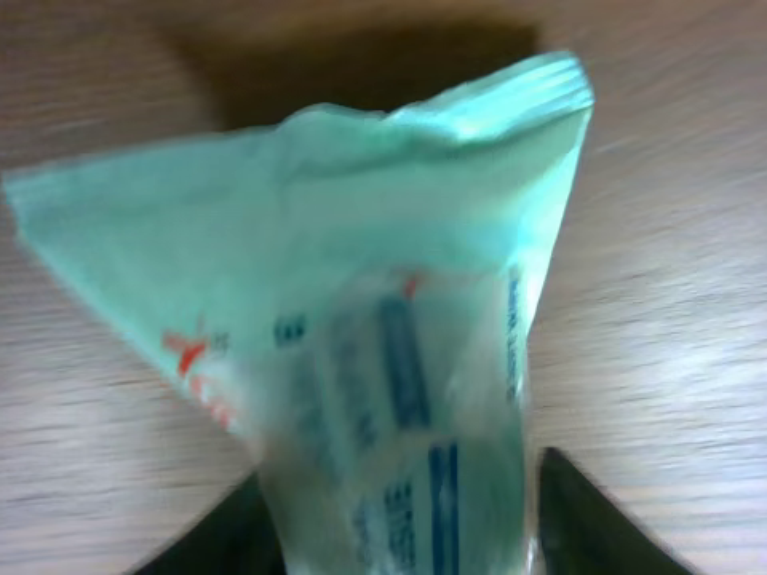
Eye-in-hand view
**How should the jaws travel relative to themselves to get to the green wipes packet at [307, 256]? A rough figure will do.**
left by 2 centimeters, up by 4 centimeters and forward by 1 centimeter

